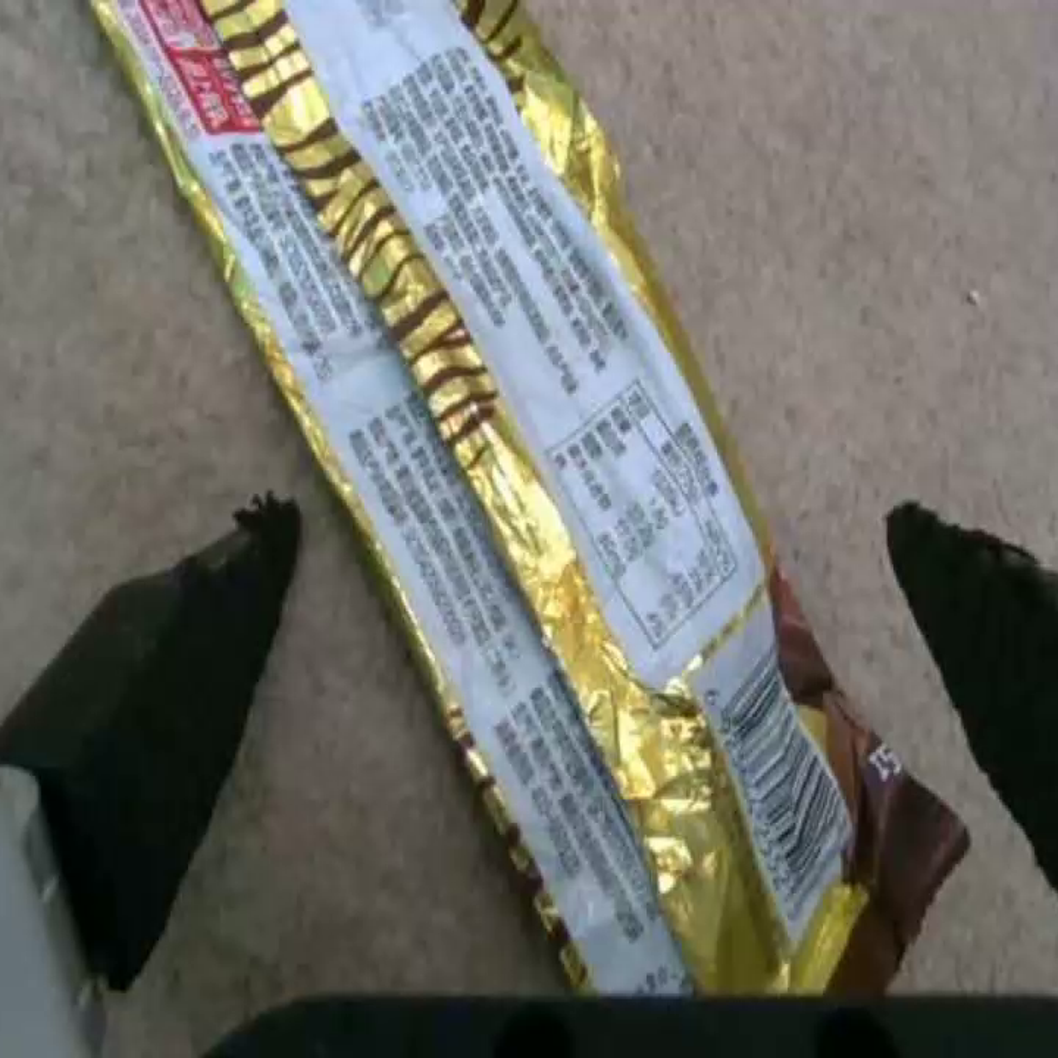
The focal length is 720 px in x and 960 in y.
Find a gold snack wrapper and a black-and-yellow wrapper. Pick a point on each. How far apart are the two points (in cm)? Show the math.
Gold snack wrapper: at (513, 717), depth ≈ 11.1 cm
Black-and-yellow wrapper: at (445, 152), depth ≈ 13.0 cm
Offset in the image plane ≈ 7.5 cm
Depth offset = 13.0 − 11.1 = 1.9 cm
Distance = √(offset in the image plane² + depth offset²) = √(7.5² + 1.9²) = 7.7 cm
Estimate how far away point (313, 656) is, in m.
0.108
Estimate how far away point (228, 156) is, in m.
0.122
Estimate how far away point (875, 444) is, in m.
0.157
